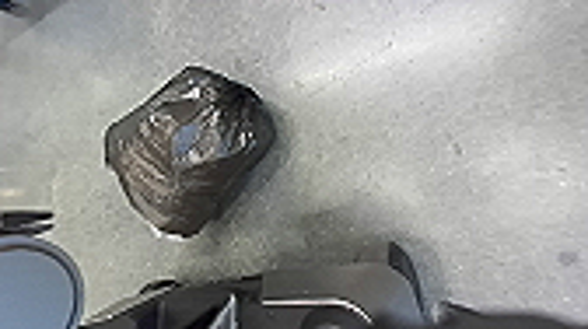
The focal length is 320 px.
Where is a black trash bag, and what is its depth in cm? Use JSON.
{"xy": [187, 145], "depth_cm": 58.3}
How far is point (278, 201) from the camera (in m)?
0.716
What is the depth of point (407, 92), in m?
0.598
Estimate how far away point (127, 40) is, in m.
1.012
